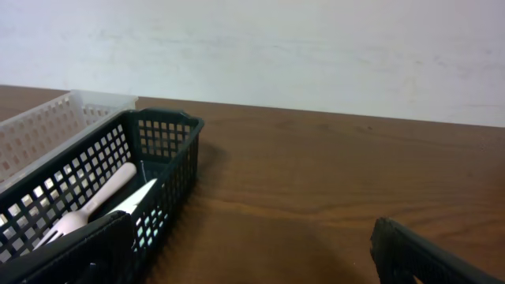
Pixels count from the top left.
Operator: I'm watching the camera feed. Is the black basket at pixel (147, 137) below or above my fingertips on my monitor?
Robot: The black basket at pixel (147, 137) appears above the fingertips in the photo.
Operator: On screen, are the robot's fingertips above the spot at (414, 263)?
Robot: Yes.
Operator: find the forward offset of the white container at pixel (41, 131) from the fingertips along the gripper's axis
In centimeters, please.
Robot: 25.5 centimeters.
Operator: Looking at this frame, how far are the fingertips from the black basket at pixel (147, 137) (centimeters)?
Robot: It measures 32.8 centimeters.
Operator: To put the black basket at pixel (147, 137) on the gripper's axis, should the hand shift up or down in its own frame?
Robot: In gripper coordinates, pointing straight at the black basket at pixel (147, 137) requires the gripper to move down.
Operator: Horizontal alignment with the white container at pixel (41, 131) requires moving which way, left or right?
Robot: From what I can see, left.
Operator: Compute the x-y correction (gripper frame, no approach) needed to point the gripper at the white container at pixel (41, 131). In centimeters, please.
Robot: The gripper should go 29.4 centimeters left and 6.4 centimeters down.
